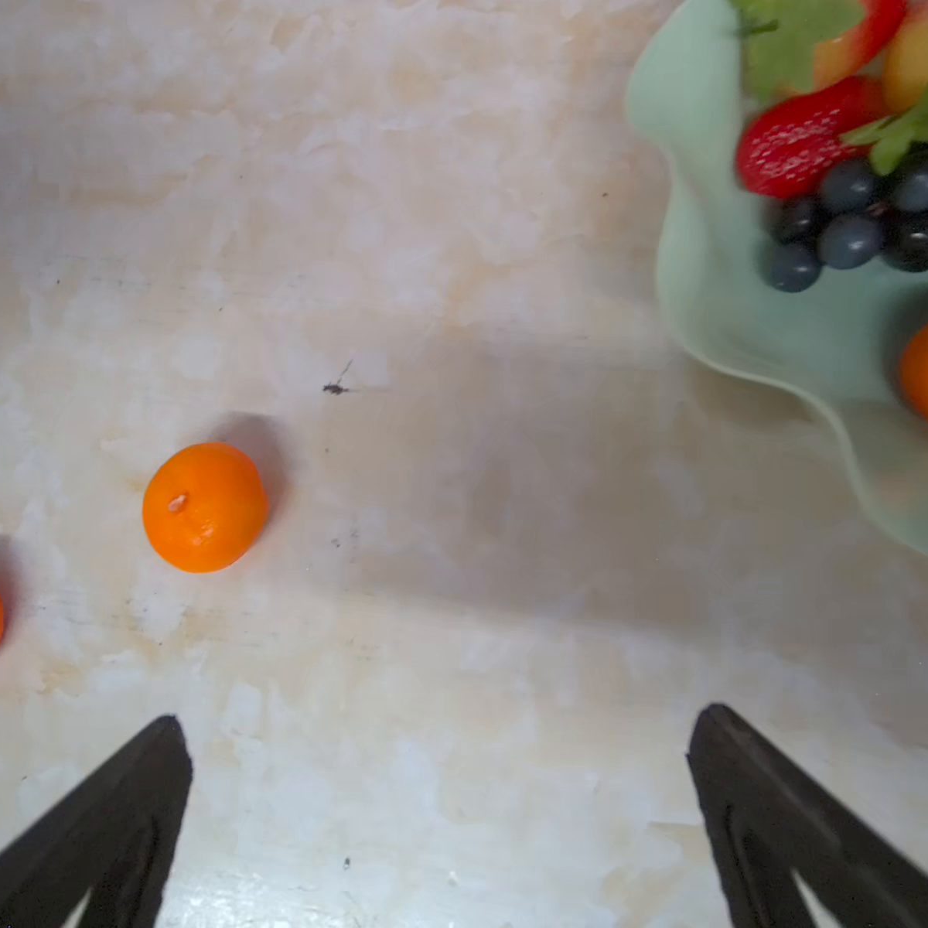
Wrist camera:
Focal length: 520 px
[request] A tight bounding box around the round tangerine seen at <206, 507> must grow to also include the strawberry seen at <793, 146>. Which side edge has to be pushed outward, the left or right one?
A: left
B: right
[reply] B
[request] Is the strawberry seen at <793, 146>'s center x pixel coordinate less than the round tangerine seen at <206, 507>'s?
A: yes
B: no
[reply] B
